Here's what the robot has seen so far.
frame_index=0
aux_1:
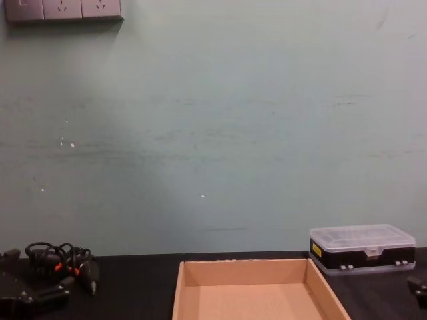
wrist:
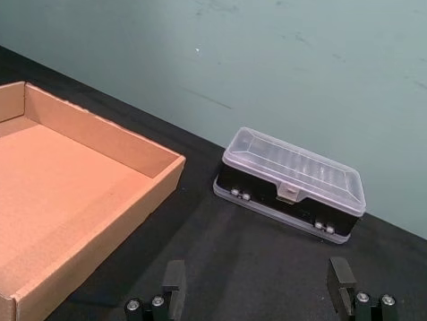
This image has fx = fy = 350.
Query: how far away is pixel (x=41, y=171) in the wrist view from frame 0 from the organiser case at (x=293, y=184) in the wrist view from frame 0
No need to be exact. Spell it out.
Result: twenty-four centimetres
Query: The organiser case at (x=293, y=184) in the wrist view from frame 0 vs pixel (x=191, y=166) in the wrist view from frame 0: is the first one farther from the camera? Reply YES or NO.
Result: NO
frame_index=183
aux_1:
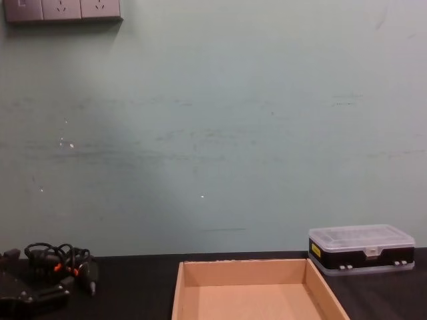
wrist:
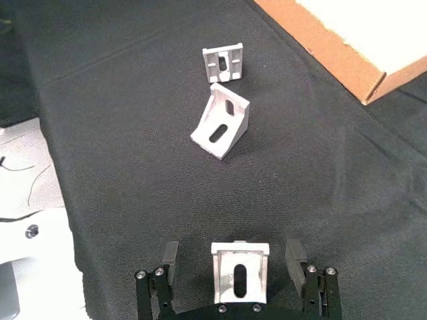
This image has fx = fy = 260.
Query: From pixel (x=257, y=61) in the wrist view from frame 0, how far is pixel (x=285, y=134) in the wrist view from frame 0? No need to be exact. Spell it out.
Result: sixteen centimetres
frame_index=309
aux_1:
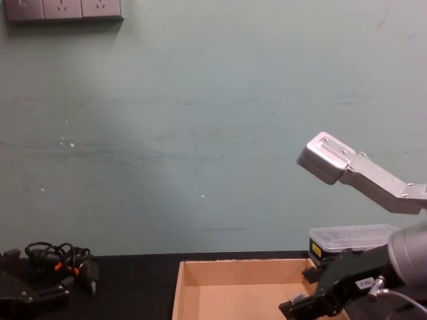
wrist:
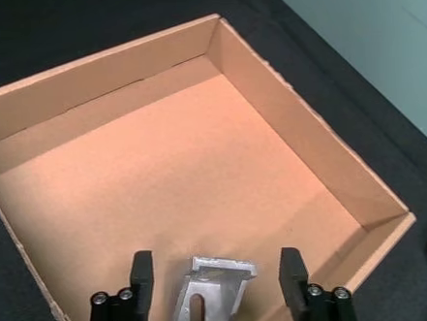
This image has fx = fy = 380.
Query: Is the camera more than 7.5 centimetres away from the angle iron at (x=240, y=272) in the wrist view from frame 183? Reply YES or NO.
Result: YES
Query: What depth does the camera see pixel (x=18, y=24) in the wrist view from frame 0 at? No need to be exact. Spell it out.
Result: eighty-seven centimetres
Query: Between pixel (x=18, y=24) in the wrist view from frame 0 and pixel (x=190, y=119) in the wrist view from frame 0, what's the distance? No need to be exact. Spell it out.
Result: forty-nine centimetres
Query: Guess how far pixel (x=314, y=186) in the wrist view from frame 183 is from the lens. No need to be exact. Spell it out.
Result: twenty-two centimetres
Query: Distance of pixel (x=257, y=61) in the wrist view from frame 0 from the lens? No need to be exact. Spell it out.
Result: sixty-eight centimetres
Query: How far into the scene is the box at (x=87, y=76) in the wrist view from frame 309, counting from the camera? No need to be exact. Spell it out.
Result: twenty-four centimetres
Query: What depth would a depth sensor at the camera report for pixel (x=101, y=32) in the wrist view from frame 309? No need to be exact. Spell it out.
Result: thirty centimetres
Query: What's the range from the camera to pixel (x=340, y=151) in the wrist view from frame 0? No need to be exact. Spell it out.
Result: sixty-nine centimetres
